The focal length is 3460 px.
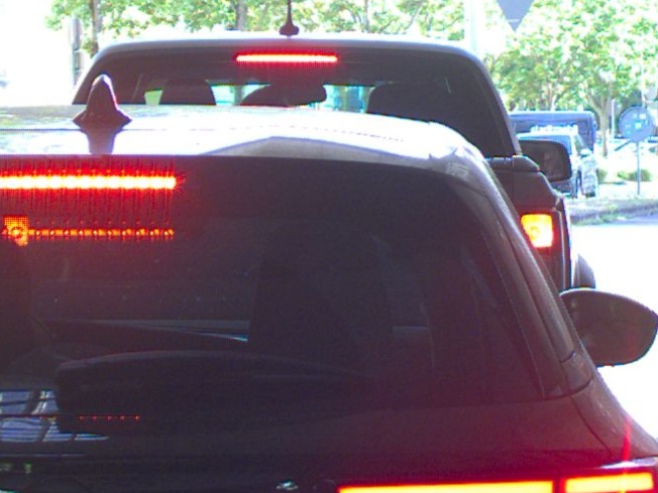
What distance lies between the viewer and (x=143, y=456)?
4342 millimetres

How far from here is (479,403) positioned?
455 centimetres

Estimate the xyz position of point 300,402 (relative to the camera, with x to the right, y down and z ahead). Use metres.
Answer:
(-0.04, 0.20, 4.41)

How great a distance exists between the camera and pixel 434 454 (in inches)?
173

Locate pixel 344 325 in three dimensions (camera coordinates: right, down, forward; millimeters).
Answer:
(20, 105, 4646)

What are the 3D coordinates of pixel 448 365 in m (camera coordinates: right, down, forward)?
(0.16, 0.16, 4.60)

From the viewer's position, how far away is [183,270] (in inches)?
188

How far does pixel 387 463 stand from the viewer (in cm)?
439

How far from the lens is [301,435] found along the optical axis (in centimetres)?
437

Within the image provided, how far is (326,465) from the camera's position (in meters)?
4.35

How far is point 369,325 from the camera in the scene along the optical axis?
15.3 feet

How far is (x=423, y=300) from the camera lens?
15.3ft
